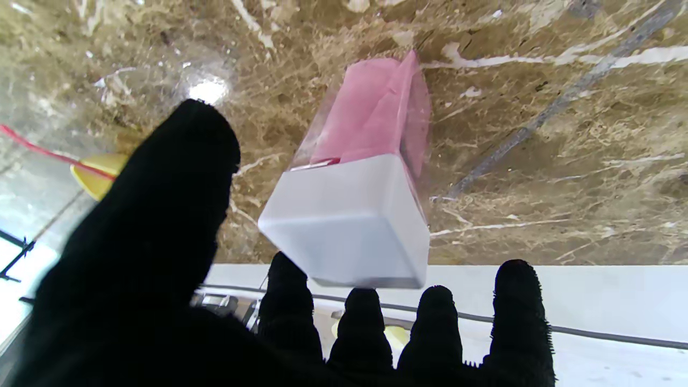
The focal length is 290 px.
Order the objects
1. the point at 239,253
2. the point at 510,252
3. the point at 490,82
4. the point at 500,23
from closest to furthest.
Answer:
1. the point at 500,23
2. the point at 490,82
3. the point at 510,252
4. the point at 239,253

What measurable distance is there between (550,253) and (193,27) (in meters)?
0.401

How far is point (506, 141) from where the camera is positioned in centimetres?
22.5

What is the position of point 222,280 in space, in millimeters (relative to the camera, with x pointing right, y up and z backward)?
(-280, -184, -655)

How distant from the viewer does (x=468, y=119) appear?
0.217 m

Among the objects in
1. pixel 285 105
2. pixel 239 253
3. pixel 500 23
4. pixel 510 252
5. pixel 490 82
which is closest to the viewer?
pixel 500 23

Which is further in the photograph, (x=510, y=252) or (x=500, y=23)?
(x=510, y=252)

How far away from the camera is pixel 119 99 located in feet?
0.903

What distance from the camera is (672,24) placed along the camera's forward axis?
14.9 cm

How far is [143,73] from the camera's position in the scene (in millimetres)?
245

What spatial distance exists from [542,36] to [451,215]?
0.182 m

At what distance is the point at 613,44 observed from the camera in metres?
0.162

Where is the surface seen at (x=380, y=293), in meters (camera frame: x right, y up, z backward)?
(0.059, -0.170, -0.522)

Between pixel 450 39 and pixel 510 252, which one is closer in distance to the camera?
pixel 450 39

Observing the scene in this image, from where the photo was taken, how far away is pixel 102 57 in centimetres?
24.1

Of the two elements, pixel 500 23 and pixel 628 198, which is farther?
pixel 628 198

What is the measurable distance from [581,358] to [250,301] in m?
0.554

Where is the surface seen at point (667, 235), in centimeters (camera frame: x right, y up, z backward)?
(30.0, -3.6, -26.9)

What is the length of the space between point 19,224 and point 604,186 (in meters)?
1.011

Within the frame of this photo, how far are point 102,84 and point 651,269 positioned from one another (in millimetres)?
590

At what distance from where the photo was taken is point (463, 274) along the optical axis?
489 mm

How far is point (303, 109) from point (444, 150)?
0.398 ft

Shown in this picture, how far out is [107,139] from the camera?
0.327 m
